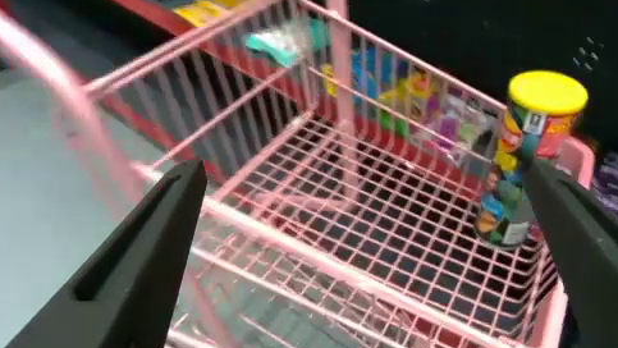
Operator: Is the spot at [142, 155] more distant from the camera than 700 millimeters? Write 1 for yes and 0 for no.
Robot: 1
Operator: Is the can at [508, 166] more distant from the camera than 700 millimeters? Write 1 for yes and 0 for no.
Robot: 0
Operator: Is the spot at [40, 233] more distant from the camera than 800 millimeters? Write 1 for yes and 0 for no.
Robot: 1
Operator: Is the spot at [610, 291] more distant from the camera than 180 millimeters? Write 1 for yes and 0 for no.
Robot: 0
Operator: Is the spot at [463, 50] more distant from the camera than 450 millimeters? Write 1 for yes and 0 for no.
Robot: 1
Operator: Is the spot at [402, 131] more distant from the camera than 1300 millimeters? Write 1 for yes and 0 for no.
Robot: 0
